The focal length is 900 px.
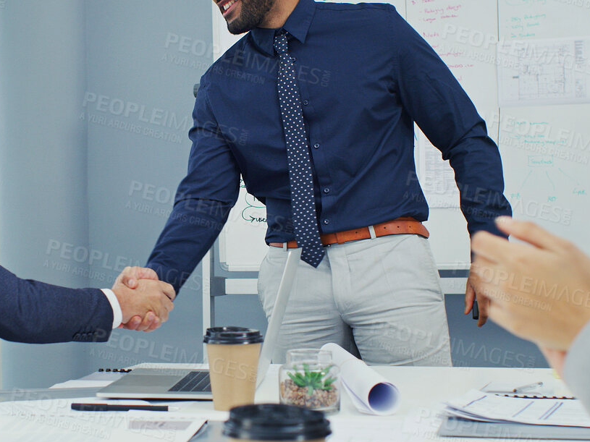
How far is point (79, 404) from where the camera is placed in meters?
1.36

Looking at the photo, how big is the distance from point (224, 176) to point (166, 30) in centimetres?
145

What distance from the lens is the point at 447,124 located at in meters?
2.31

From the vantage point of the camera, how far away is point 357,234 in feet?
7.17

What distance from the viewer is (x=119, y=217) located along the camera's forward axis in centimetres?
368

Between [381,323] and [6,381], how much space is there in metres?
1.86

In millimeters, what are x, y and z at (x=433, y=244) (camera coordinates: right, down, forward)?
(469, 80, 3149)

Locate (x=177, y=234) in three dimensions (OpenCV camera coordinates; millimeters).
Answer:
(-294, 33, 2242)

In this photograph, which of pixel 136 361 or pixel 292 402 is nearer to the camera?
pixel 292 402

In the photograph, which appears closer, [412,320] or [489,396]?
[489,396]

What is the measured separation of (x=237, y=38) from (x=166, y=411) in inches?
87.3

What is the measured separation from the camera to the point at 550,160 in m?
3.08

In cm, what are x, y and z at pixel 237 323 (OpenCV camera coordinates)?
(-23, 40, 352)

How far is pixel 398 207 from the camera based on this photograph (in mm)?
2208

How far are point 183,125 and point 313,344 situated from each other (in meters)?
1.65

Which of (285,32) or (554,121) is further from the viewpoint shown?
(554,121)

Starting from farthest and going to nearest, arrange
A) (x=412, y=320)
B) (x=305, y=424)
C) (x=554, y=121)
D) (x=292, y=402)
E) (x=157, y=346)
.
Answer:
(x=157, y=346) > (x=554, y=121) > (x=412, y=320) > (x=292, y=402) > (x=305, y=424)

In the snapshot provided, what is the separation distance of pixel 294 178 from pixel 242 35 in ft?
4.53

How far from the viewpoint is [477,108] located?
123 inches

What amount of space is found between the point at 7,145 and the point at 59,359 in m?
0.87

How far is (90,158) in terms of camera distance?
3.69 metres

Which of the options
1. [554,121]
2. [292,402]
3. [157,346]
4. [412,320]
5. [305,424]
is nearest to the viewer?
[305,424]

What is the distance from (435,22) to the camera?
314 centimetres
